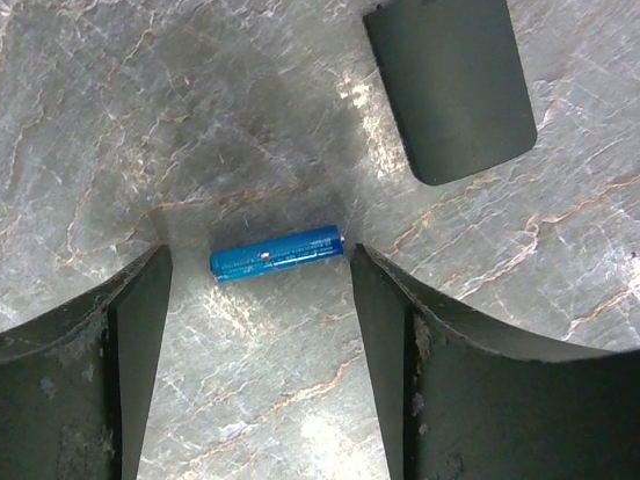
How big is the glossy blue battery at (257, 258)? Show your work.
Physical size ~ 4.4 cm
Edge pixels: (211, 269), (343, 238)
Apparent size = sqrt((343 - 211)**2 + (269 - 238)**2) = 136 px
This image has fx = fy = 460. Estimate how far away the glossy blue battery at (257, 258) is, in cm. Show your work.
Depth = focal length * physical size / apparent size = 460 * 4.4 / 136 = 14.9 cm
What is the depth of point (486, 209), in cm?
14.9
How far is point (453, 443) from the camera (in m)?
0.074
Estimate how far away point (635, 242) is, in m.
0.152
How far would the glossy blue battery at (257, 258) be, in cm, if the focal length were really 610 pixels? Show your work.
Depth = focal length * physical size / apparent size = 610 * 4.4 / 136 = 19.7 cm
